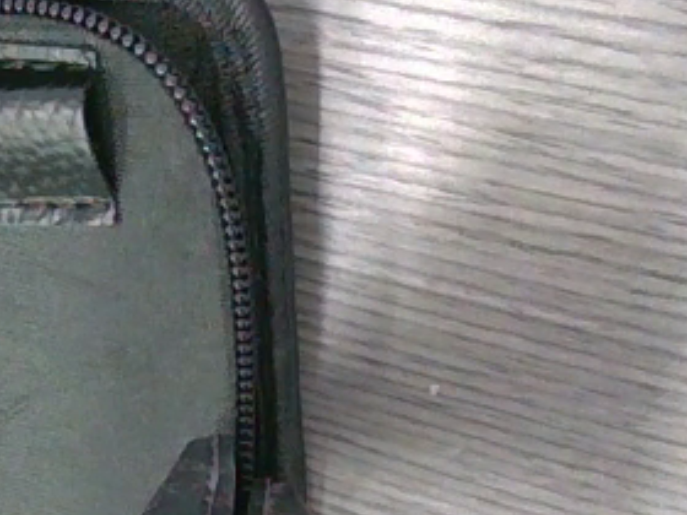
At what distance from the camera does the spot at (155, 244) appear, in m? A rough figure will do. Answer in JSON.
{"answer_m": 0.15}

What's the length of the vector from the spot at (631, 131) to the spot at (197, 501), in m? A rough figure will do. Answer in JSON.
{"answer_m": 0.07}

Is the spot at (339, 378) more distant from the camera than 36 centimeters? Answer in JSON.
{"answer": false}

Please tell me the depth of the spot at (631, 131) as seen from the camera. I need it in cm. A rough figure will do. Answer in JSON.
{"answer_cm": 13}

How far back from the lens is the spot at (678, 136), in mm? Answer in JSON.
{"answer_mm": 133}

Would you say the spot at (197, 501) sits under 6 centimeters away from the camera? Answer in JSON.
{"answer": false}

